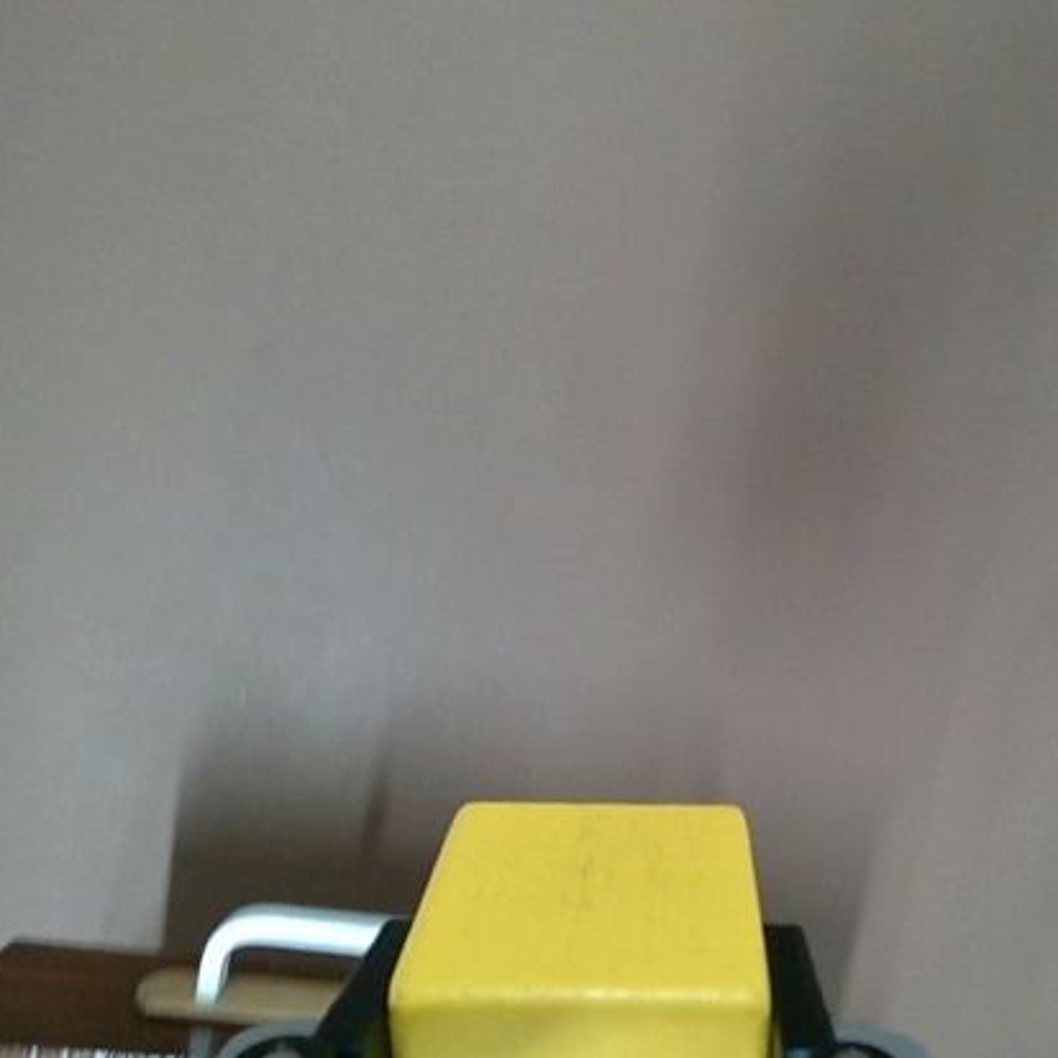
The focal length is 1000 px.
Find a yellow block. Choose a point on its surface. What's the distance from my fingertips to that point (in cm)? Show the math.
Where the fingertips would meet: pixel (599, 979), depth: about 16.4 cm
Yellow block: pixel (582, 1000), depth: about 12.5 cm
Ahead = object depth - fingertip depth = 12.5 - 16.4 = -3.9 cm
Right of the fingertips: about 0.0 cm
Down from the fingertips: about -1.1 cm
Total distance = sqrt(ahead^2 + right^2 + down^2) = sqrt((-3.9)^2 + 0.0^2 + (-1.1)^2) = 4.1 cm
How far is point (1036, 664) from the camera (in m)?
0.542
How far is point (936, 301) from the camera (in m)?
0.507
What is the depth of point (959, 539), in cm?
52.7
